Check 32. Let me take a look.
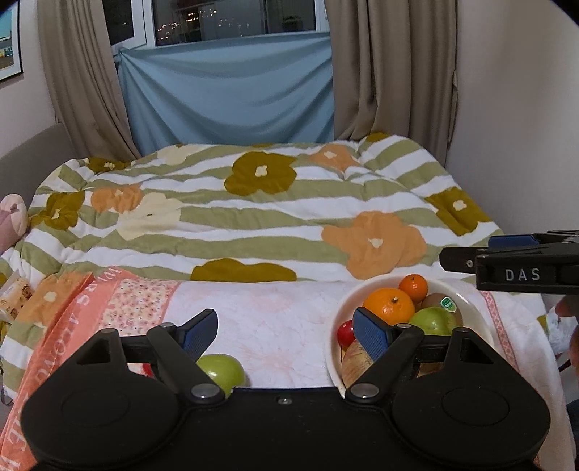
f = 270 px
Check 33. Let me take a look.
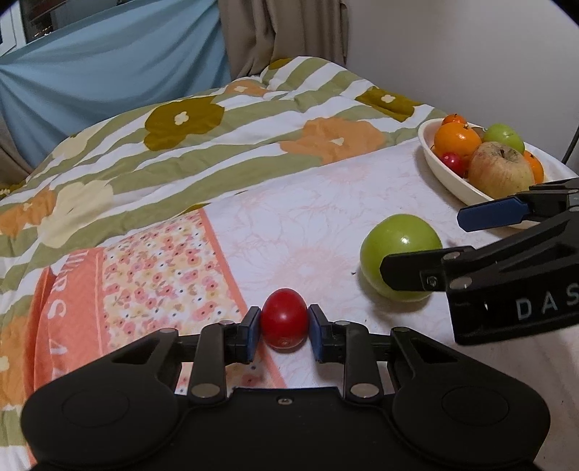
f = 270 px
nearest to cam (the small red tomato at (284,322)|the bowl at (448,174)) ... The small red tomato.
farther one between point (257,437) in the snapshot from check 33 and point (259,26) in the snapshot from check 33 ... Point (259,26) in the snapshot from check 33.
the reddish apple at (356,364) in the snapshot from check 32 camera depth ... 20.9cm.
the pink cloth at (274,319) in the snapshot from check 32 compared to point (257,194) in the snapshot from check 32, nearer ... The pink cloth at (274,319) in the snapshot from check 32.
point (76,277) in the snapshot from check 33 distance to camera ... 19.3cm.
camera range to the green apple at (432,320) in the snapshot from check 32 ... 22.2cm.
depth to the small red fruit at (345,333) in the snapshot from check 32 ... 26.8cm.
